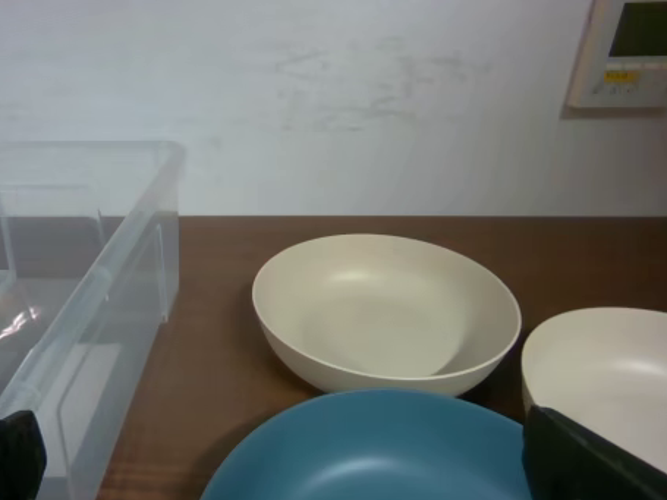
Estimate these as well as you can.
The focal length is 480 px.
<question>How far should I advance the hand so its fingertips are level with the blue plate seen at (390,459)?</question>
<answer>about 13.3 centimetres</answer>
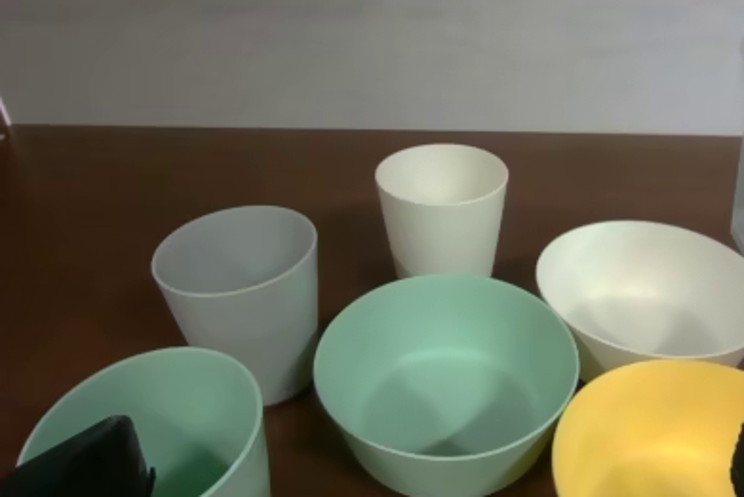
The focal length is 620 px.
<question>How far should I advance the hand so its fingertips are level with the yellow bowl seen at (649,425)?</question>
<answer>about 14.0 centimetres</answer>
